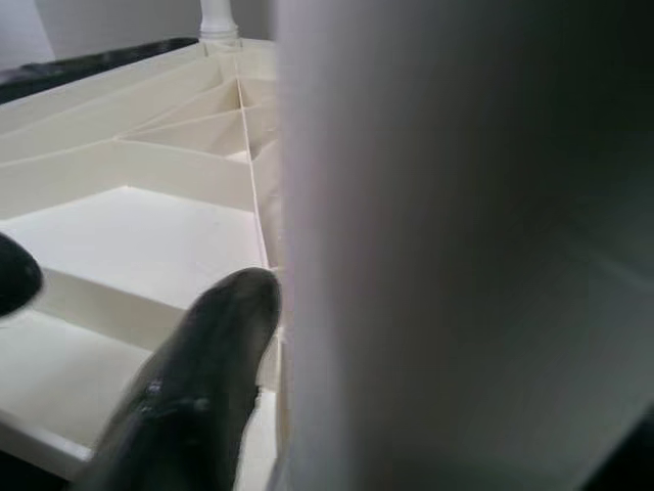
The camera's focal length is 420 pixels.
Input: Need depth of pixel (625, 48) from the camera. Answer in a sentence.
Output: In this image, the depth of pixel (625, 48) is roughly 118 mm.
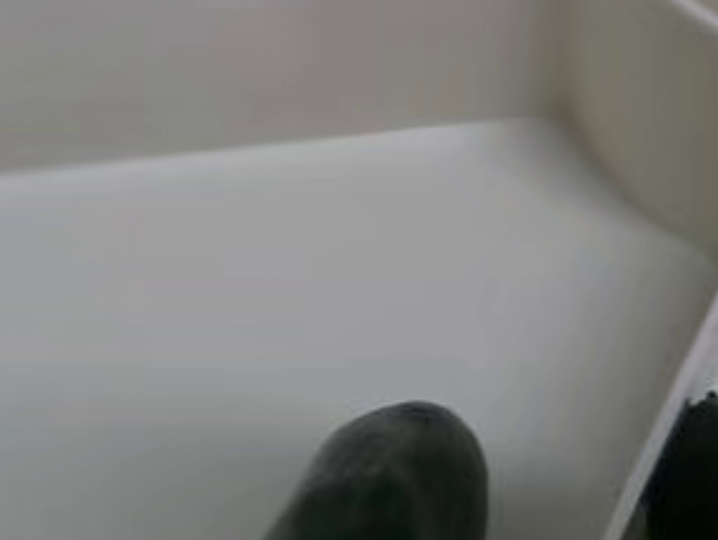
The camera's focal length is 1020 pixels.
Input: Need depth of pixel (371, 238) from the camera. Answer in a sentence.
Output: In this image, the depth of pixel (371, 238) is roughly 134 mm.
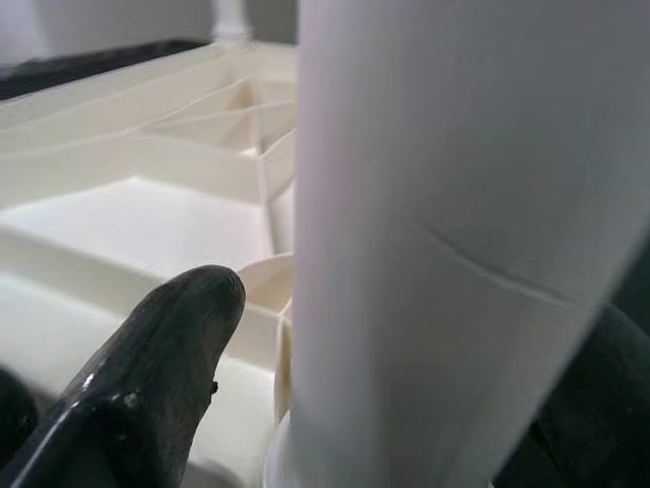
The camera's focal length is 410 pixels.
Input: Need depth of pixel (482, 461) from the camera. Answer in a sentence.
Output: In this image, the depth of pixel (482, 461) is roughly 66 mm.
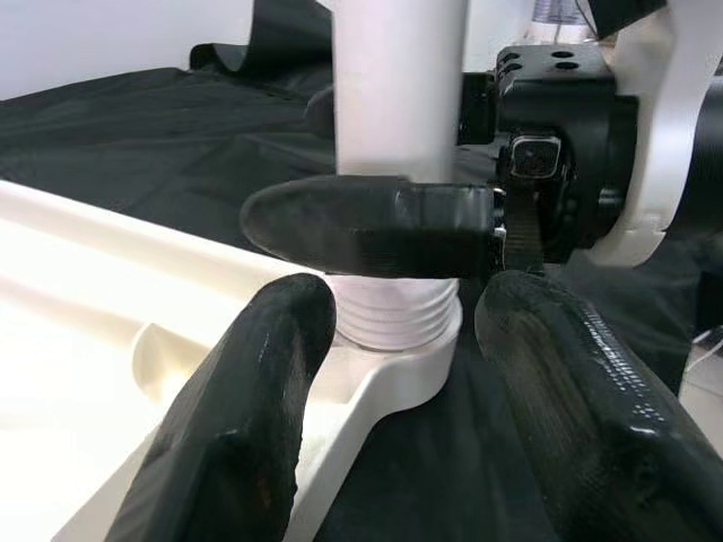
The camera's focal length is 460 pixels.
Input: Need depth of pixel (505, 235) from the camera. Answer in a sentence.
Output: In this image, the depth of pixel (505, 235) is roughly 115 mm.
